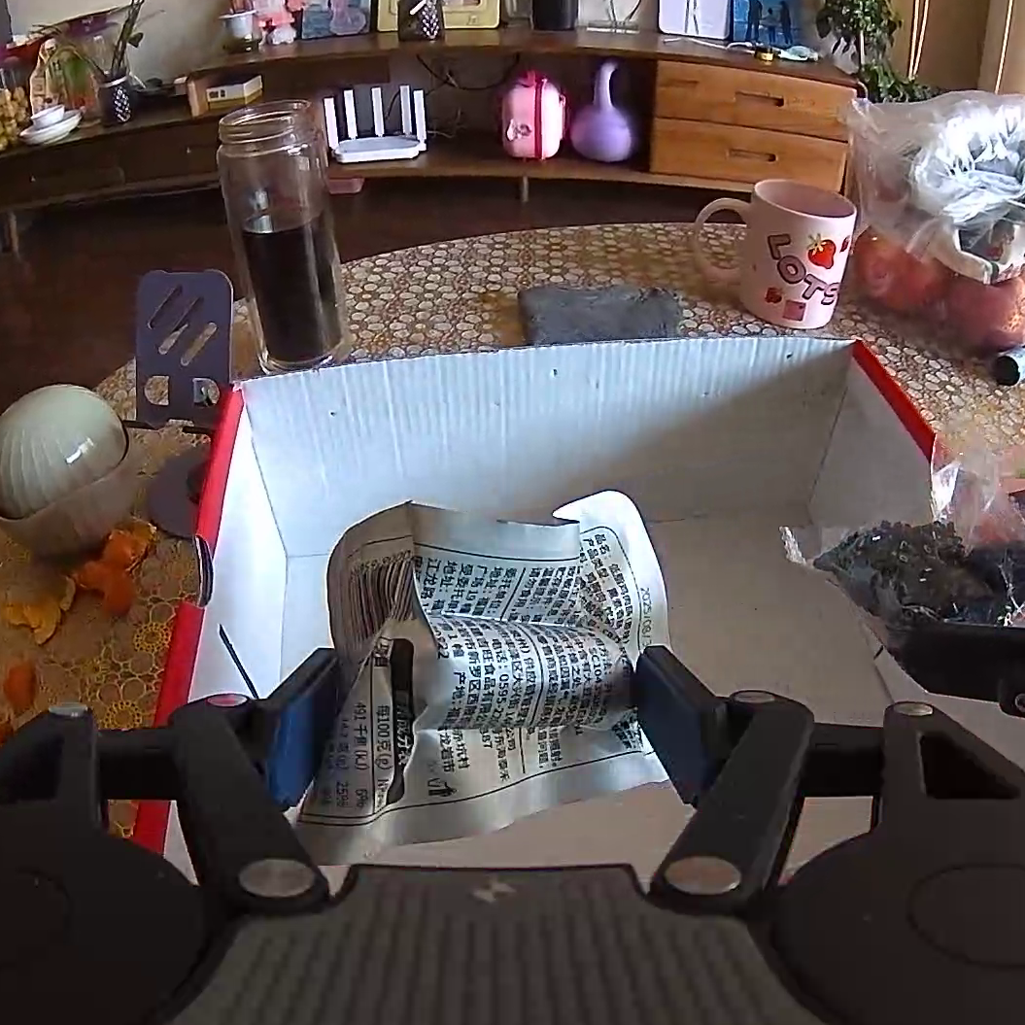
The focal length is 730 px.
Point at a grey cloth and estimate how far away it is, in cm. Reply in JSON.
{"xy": [555, 313], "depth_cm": 49.3}
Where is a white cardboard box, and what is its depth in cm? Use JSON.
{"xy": [733, 440], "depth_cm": 32.6}
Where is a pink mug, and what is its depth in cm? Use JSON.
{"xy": [792, 256], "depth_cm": 46.5}
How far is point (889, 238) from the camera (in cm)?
46.9
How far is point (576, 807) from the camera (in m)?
0.25
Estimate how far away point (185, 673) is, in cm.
18.6
